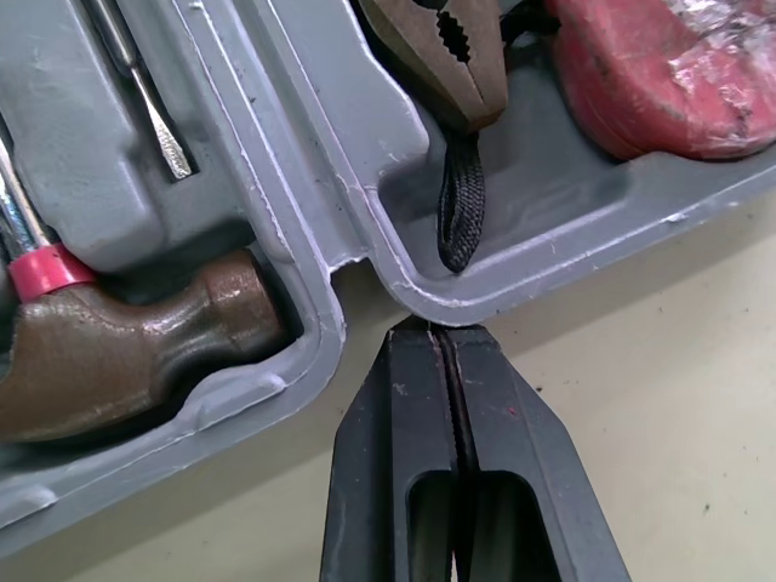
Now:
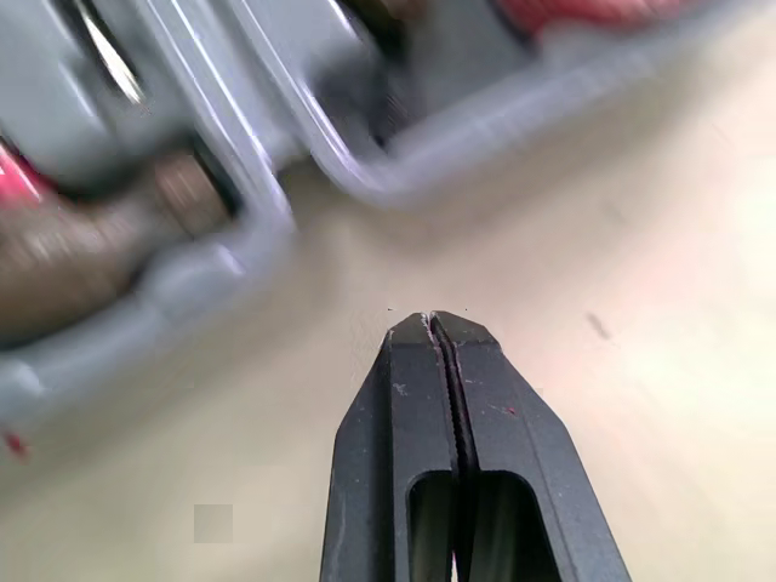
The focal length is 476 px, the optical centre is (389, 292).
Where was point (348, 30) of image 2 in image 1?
[422, 133]
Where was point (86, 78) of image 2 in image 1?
[139, 163]
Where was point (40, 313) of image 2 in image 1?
[67, 423]
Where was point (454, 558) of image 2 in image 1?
on the gripper
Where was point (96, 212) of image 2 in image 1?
[137, 313]
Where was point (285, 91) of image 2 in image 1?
[353, 197]
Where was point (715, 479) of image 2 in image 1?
out of view
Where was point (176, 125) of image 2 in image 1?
[229, 222]
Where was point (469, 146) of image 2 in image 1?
[547, 266]
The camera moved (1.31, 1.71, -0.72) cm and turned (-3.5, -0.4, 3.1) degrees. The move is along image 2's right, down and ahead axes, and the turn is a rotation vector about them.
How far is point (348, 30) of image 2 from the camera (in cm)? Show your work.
In image 1: (422, 133)
Lens distortion: small
Without the rotation = (422, 133) rotated by (3.5, 0.4, -3.1) degrees = (416, 98)
Shift in x = 416 - 348 = 68 px
Pixels from centre = 416 - 389 = 27 px
Depth = (focal length * move right - pixels from centre * move ahead) / shift = (476 * 1.31 - 27 * (-0.72)) / 68 = (623.56 - (-19.44)) / 68 = 643 / 68 = 9.5 cm
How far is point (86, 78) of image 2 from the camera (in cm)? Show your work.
In image 1: (139, 163)
Lens distortion: small
Without the rotation = (139, 163) rotated by (3.5, 0.4, -3.1) degrees = (131, 146)
Shift in y = 146 - 78 = 68 px
Pixels from centre = 146 - 292 = -146 px
Depth = (focal length * move down - pixels from centre * move ahead) / shift = (476 * 1.71 - (-146) * (-0.72)) / 68 = (813.96 - 105.12) / 68 = 708.84 / 68 = 10.4 cm
